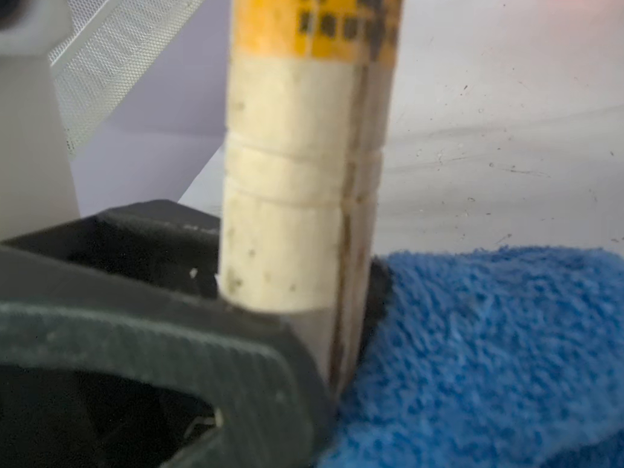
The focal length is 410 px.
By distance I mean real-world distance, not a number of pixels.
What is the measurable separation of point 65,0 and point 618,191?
0.244 m

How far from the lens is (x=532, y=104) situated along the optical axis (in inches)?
10.11

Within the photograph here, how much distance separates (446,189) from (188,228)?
21.5 cm

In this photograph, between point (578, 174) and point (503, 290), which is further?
point (578, 174)

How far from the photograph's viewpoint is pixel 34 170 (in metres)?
0.111

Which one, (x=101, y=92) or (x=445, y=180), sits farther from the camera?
(x=101, y=92)

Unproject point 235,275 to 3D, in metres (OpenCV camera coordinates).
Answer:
(-0.011, 0.005, 0.062)

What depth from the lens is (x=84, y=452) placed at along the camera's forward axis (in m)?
0.085

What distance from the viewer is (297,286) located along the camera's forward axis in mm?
59

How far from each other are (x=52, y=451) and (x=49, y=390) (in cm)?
1.0

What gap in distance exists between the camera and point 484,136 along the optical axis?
270 millimetres

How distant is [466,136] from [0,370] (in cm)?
27.7

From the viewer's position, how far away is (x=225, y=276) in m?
0.065

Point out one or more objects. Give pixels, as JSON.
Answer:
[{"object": "blue rag", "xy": [500, 385]}]

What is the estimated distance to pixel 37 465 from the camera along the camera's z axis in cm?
7.9

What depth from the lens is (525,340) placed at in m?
0.060

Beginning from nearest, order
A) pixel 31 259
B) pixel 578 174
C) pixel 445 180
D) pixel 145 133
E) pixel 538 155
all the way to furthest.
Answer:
1. pixel 31 259
2. pixel 578 174
3. pixel 538 155
4. pixel 445 180
5. pixel 145 133

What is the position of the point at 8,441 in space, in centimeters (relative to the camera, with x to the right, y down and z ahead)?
(-5.1, 3.2, 7.6)
